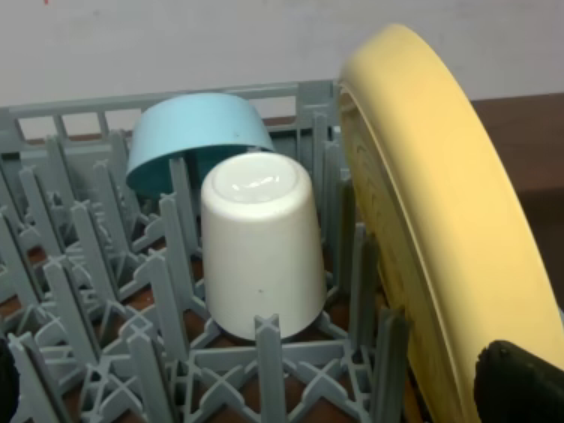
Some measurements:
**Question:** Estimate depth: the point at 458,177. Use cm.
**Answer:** 13 centimeters

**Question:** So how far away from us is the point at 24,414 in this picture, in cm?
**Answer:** 26 centimeters

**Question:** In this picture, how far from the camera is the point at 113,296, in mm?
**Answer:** 326 millimeters

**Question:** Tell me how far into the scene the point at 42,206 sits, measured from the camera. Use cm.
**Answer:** 34 centimeters

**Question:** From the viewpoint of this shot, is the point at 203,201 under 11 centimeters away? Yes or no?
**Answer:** no

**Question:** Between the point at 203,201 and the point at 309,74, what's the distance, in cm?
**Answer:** 39 centimeters

